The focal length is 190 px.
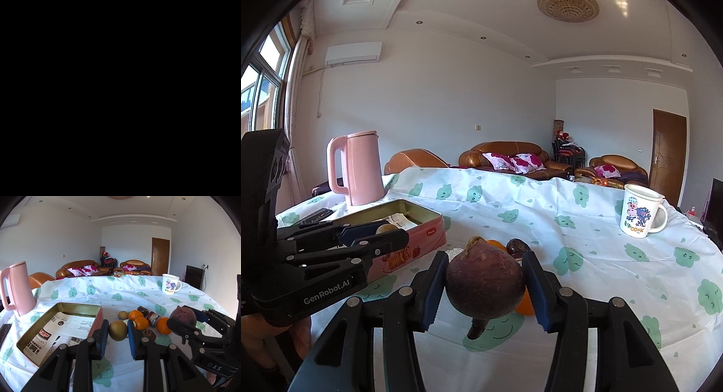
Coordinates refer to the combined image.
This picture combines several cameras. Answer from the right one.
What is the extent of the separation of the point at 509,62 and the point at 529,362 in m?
4.212

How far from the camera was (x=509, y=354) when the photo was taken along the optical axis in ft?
0.402

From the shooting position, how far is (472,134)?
295.4 cm

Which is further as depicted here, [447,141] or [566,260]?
[447,141]

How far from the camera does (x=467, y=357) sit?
0.394 ft

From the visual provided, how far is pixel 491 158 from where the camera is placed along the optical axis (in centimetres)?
269.5

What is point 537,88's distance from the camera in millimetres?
3575

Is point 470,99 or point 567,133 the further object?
point 567,133

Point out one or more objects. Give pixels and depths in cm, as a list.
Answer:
- dark purple fruit (484, 285): 8.6 cm

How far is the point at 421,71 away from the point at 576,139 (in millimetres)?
3751

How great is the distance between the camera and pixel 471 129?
290.9cm

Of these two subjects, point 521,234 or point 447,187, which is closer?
point 521,234

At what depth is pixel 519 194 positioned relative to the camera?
0.473 metres

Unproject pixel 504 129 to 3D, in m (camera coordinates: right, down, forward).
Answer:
(0.380, -1.508, 3.319)

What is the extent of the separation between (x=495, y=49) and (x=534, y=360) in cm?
409.7

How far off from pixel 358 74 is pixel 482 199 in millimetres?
2639

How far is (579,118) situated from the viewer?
3754 millimetres

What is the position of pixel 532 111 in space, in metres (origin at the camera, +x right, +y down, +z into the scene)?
(1.083, -2.162, 3.669)
